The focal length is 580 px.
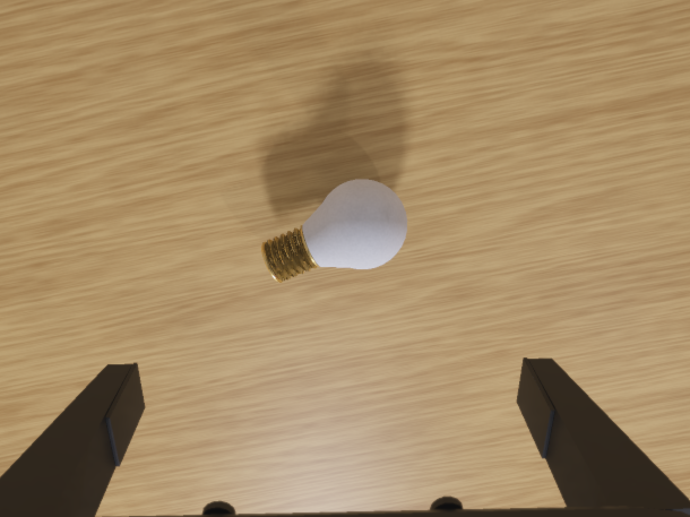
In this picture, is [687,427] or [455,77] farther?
[687,427]

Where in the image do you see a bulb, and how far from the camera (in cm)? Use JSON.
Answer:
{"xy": [342, 232], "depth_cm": 16.2}

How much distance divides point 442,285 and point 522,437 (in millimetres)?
81

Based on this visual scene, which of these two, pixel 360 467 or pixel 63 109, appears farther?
pixel 360 467

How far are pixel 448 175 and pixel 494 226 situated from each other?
0.080ft

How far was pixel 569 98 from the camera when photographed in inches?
6.73

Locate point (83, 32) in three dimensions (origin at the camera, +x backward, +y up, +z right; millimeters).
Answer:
(-158, 61, -71)

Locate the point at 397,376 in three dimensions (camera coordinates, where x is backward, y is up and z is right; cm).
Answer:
(-21.8, -4.4, 2.0)

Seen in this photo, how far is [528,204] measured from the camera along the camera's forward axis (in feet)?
0.612

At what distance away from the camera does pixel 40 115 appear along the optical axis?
0.169 metres

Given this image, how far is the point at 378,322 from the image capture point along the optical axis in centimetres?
20.6

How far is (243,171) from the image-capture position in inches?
7.02

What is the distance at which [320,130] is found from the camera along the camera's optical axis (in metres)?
0.173

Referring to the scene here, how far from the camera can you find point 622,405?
0.749 ft

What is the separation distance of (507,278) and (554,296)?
1.9cm

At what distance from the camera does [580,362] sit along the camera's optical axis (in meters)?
0.218

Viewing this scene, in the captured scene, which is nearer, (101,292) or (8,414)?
(101,292)
